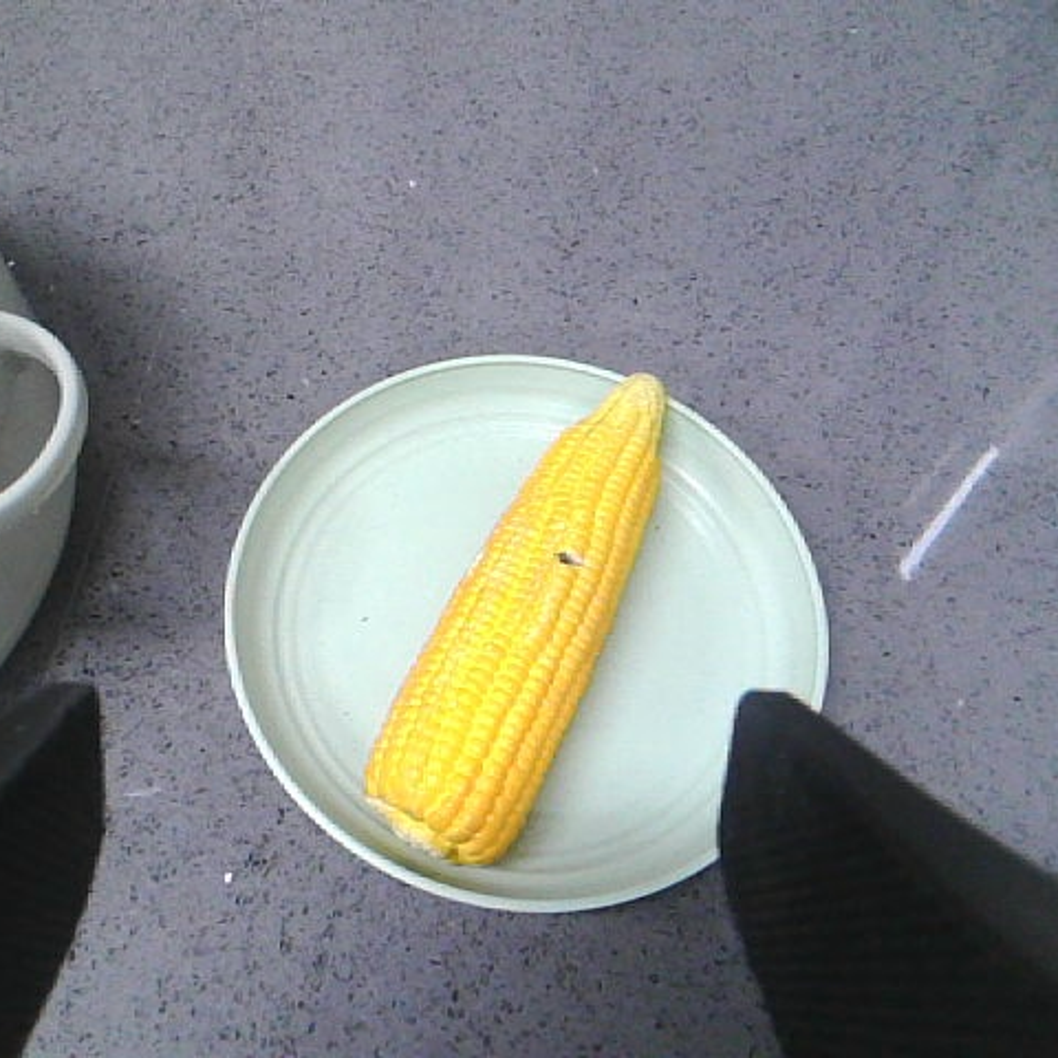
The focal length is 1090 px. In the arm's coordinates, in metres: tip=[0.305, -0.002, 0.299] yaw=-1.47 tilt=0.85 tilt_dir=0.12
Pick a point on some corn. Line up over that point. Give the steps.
Corn: at (499, 677)
Where the gripper would land: (419, 958)
Offset right in the image ≈ 0.022 m
Offset up in the image ≈ 0.072 m
Image right, in the arm's axes = (cos(yaw), sin(yaw)) = (cos(-1.47), sin(-1.47)) = (0.101, -0.995)
Image up, in the arm's axes = (-sin(yaw), cos(yaw)) = (0.995, 0.101)
Move = offset right × image right + offset up × image up = 0.022 × (0.101, -0.995) + 0.072 × (0.995, 0.101) = (0.074, -0.015) m
Goal = tip + move = (0.305, -0.002) + (0.074, -0.015) = (0.379, -0.017) m
Length of the move = √(0.074² + (-0.015)²) = 0.076 m
Lined up already (within 0.02 m)? 0.076 ≥ 0.02, so no
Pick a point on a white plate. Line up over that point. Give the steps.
White plate: at (371, 516)
Where the gripper would land: (419, 958)
Offset right in the image ≈ -0.018 m
Offset up in the image ≈ 0.147 m
Image right, in the arm's axes = (cos(yaw), sin(yaw)) = (cos(-1.47), sin(-1.47)) = (0.101, -0.995)
Image up, in the arm's axes = (-sin(yaw), cos(yaw)) = (0.995, 0.101)
Move = offset right × image right + offset up × image up = -0.018 × (0.101, -0.995) + 0.147 × (0.995, 0.101) = (0.144, 0.033) m
Goal = tip + move = (0.305, -0.002) + (0.144, 0.033) = (0.449, 0.031) m
Length of the move = √(0.144² + 0.033²) = 0.148 m
Lined up already (within 0.02 m)? 0.148 ≥ 0.02, so no
